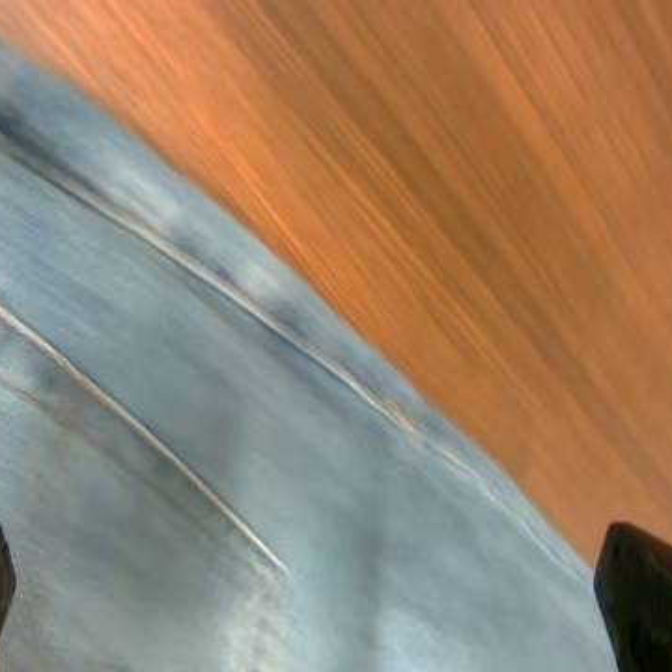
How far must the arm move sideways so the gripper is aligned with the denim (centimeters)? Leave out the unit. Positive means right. -7.5
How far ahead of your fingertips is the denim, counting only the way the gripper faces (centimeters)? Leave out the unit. 7.1
